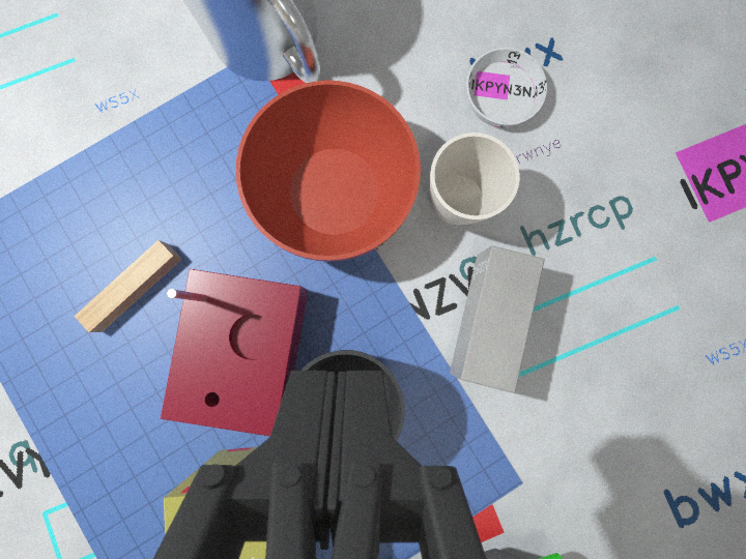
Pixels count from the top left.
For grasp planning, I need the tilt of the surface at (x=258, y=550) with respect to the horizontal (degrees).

0°.

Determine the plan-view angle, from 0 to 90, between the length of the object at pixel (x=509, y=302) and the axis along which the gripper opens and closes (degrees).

76°.

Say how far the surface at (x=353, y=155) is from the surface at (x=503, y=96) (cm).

11.3 cm.

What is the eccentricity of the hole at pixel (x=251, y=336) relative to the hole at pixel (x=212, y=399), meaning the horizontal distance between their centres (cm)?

4.3 cm.

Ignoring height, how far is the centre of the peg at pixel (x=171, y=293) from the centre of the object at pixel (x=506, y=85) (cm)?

24.1 cm.

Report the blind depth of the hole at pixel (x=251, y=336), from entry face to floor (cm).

0.6 cm.

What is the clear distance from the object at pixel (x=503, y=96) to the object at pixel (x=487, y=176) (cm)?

3.6 cm.

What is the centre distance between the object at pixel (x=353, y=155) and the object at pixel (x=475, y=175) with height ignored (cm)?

8.4 cm.

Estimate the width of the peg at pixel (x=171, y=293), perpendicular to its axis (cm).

0.4 cm.

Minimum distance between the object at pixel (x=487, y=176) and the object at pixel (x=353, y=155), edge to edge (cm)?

0.6 cm.

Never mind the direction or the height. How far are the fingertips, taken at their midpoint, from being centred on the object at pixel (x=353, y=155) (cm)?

10.9 cm.

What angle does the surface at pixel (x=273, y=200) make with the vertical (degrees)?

36°.

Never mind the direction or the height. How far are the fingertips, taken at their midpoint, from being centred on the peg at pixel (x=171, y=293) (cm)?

9.7 cm.

